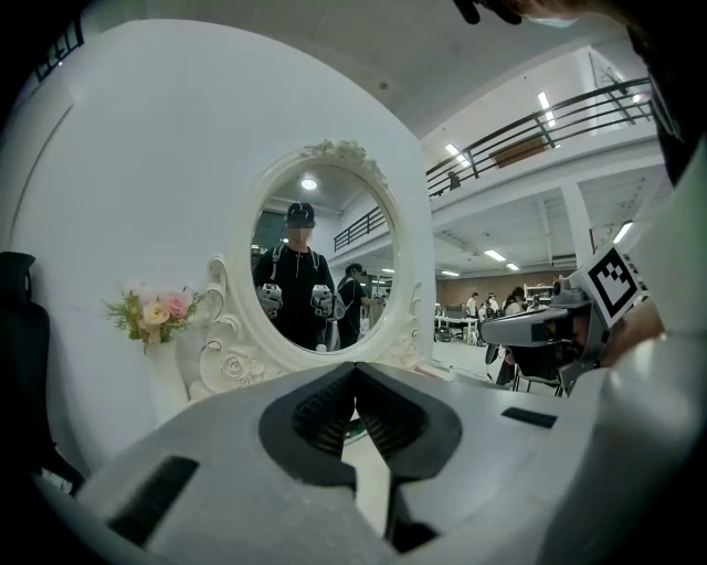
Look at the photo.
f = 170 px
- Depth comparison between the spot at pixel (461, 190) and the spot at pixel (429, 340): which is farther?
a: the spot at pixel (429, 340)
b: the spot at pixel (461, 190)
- b
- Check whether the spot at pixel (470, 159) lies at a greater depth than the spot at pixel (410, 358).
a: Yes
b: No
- a
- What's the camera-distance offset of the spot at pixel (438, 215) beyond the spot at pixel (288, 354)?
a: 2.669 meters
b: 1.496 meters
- a
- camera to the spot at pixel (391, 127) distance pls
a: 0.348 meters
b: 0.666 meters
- b
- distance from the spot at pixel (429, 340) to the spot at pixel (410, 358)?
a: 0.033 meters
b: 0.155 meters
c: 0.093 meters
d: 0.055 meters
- b
